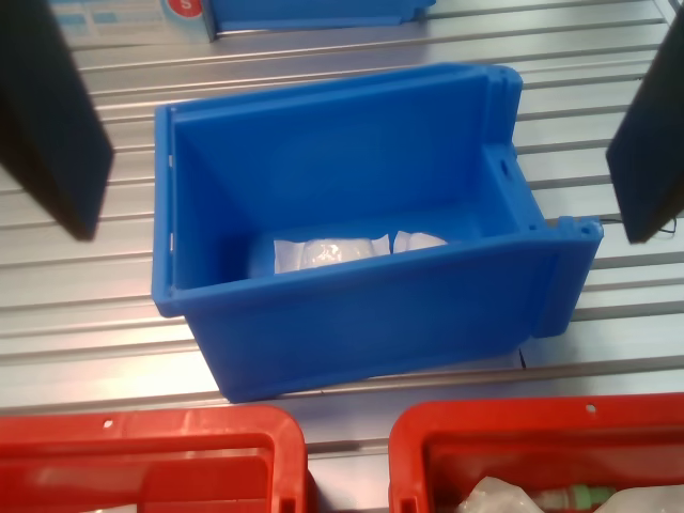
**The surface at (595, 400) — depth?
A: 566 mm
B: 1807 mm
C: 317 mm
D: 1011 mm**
C

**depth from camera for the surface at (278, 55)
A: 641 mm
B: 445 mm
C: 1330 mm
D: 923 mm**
A

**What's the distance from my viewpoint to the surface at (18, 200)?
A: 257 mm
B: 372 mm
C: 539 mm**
C

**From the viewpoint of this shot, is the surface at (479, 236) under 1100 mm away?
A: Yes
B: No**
A

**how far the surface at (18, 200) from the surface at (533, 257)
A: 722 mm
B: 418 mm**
B

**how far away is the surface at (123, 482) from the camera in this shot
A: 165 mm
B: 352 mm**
B

